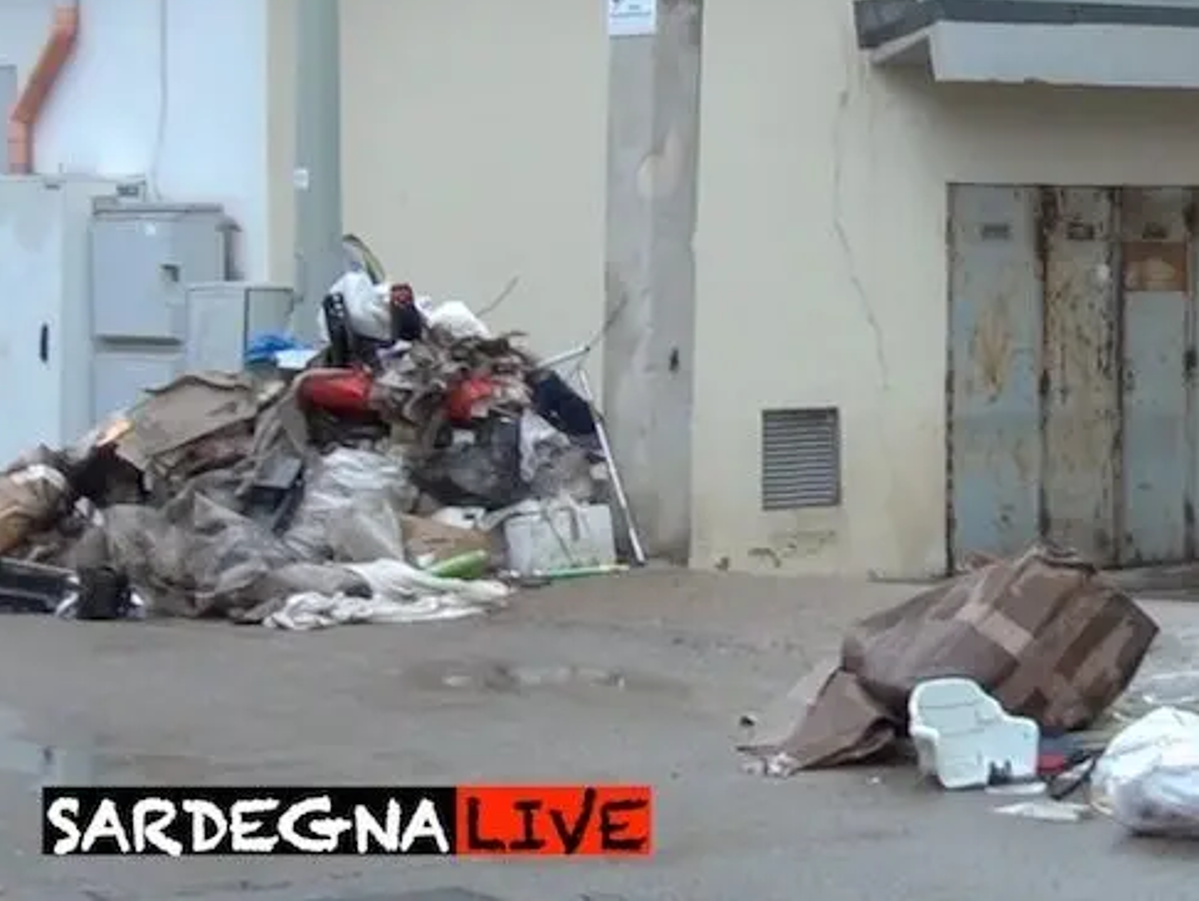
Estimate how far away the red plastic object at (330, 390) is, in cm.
1296.9
